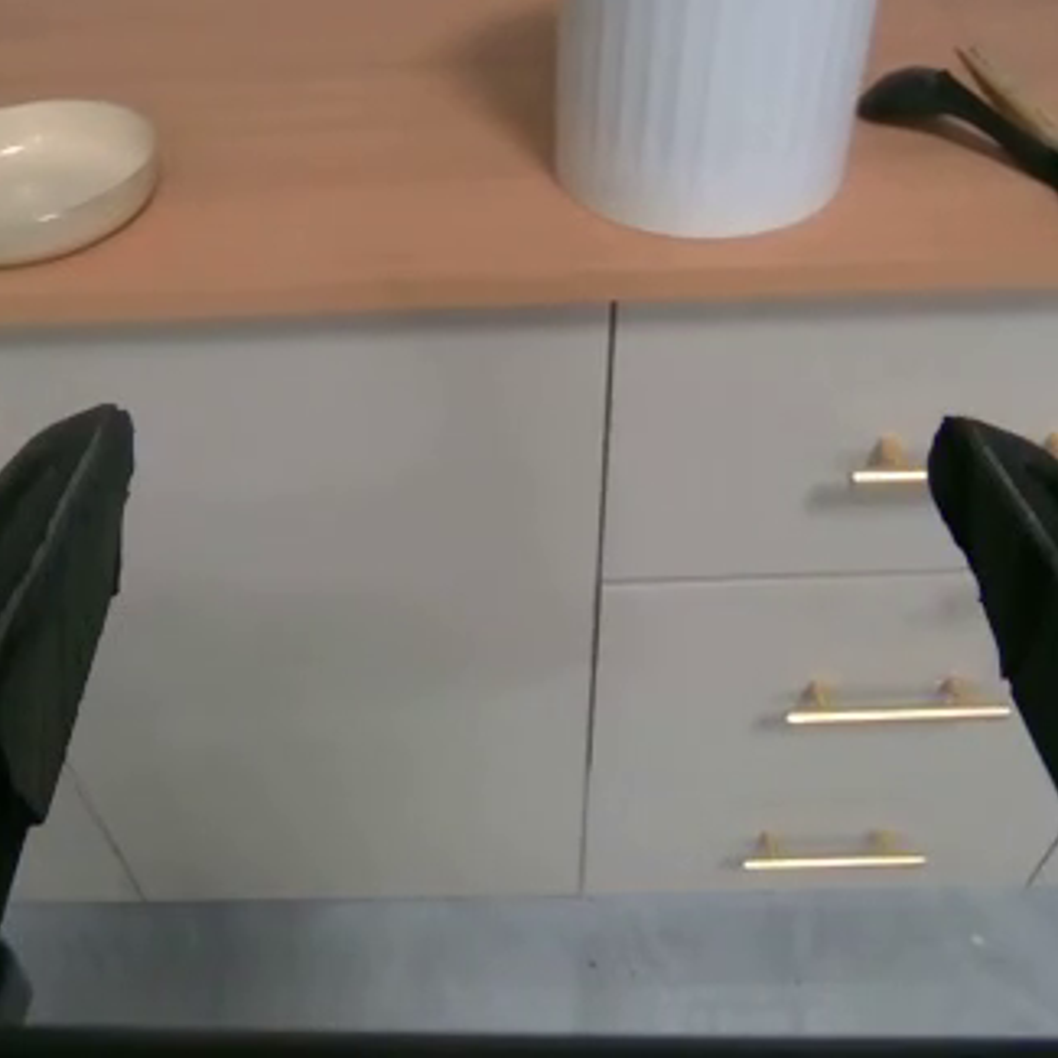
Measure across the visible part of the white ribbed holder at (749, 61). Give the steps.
Real size ≈ 12.5 cm
Edge pixels: (558, 61), (864, 61)
Size in the image = 864 − 558 = 306 px
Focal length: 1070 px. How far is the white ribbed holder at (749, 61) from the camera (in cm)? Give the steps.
Distance = focal length × real size / size in the image = 1070 × 12.5 / 306 = 43.7 cm
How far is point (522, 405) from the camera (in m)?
0.514
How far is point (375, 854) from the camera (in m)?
0.851
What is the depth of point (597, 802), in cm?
78.7
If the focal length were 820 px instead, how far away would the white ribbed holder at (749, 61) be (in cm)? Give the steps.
Distance = focal length × real size / size in the image = 820 × 12.5 / 306 = 33.5 cm
